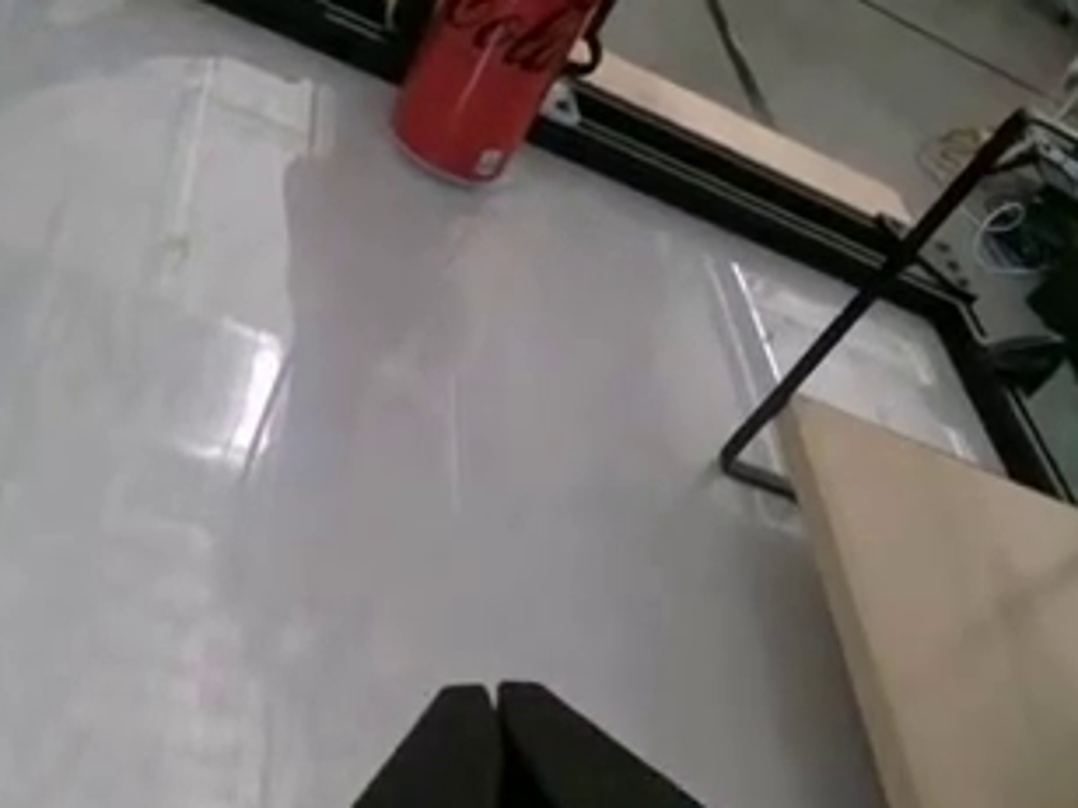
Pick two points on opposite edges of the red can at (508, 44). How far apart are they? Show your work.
Physical size ≈ 6.6 cm
Edges: (437, 11), (564, 70)
Apparent size = sqrt((564 - 437)^2 + (70 - 11)^2) = 140 px
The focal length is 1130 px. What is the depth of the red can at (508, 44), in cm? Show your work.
Depth = focal length * physical size / apparent size = 1130 * 6.6 / 140 = 53.3 cm
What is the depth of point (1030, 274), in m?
3.585
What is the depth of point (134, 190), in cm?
46.1
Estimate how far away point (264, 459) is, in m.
0.393
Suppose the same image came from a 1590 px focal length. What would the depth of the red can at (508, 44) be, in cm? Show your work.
Depth = focal length * physical size / apparent size = 1590 * 6.6 / 140 = 75.0 cm
